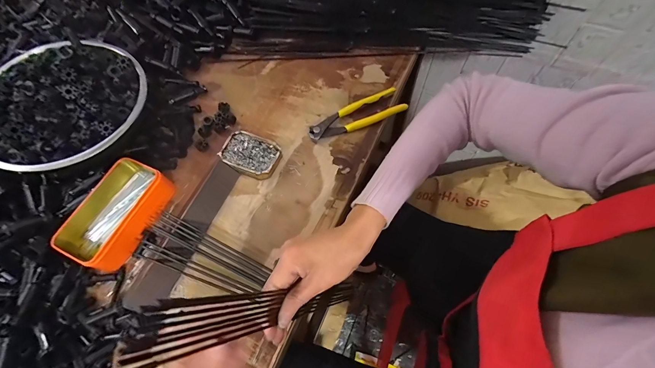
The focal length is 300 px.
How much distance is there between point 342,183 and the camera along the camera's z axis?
0.440 metres

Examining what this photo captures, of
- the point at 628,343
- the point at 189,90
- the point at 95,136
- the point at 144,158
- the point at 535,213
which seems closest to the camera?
the point at 628,343

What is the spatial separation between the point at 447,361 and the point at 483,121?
1.131 ft

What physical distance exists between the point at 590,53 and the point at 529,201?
376 mm

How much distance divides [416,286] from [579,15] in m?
0.579

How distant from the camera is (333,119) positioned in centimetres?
48.4

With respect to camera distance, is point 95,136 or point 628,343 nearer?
point 628,343

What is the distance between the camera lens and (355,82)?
1.714ft

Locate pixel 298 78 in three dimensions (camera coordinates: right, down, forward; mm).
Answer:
(-52, -189, 532)

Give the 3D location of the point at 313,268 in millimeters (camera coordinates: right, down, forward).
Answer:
(-15, 88, 305)

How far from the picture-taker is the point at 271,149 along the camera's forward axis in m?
0.457

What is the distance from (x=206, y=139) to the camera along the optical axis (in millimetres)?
484

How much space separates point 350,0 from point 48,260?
619mm

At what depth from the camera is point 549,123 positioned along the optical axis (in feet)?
1.008

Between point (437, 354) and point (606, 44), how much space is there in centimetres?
64.7

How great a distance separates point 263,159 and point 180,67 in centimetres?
25.3

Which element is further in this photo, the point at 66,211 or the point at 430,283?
the point at 430,283

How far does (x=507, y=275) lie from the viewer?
0.901 ft

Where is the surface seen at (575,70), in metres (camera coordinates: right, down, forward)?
(0.525, -0.241, 0.626)

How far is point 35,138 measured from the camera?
0.382m

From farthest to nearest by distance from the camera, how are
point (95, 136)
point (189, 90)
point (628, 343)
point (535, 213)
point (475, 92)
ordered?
point (535, 213) → point (189, 90) → point (95, 136) → point (475, 92) → point (628, 343)

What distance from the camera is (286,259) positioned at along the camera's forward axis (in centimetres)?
29.6

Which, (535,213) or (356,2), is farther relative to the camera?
(535,213)
